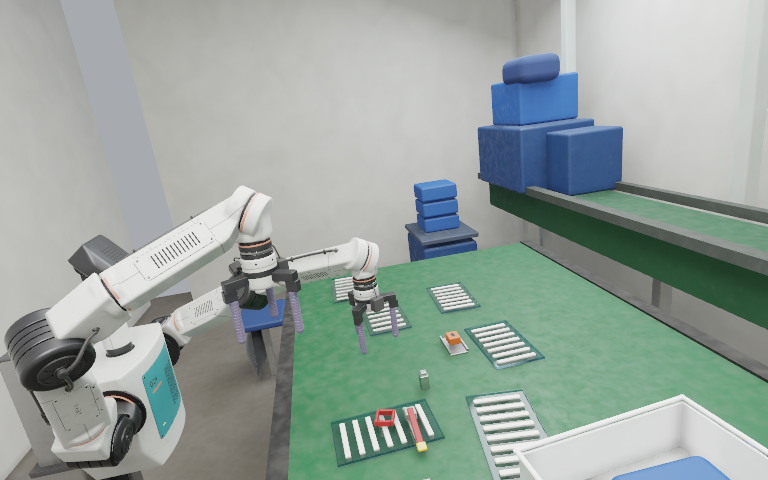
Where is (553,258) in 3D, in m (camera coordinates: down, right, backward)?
(0.100, 0.918, -2.393)

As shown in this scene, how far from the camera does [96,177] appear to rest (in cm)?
391.1

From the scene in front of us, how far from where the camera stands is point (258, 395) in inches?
110.66

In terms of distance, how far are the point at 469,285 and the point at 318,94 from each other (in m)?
2.823

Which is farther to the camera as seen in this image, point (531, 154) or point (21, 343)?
point (531, 154)

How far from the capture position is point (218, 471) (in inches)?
87.59

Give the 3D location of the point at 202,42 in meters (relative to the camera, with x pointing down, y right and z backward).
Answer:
(-1.779, -1.635, -3.978)

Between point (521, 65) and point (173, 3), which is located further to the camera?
point (173, 3)

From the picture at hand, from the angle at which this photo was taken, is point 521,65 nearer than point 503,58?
Yes

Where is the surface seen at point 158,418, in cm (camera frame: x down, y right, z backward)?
(46.9, -59.2, -116.1)

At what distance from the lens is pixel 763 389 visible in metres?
1.254

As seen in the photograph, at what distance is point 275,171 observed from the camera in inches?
172.27

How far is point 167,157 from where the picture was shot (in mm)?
4175

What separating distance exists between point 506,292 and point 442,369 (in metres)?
0.684

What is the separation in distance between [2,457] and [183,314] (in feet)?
6.494

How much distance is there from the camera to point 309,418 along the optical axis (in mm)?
1381

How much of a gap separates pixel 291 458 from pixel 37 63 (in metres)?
3.678

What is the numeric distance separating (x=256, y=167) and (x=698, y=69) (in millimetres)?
3551

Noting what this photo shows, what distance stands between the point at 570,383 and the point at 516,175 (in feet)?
6.454

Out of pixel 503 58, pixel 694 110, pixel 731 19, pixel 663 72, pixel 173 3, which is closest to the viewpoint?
pixel 731 19

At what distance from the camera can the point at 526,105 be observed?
3097mm

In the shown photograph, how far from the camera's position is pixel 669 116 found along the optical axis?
2737 mm

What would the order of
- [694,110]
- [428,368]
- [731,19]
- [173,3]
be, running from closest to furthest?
[428,368]
[731,19]
[694,110]
[173,3]
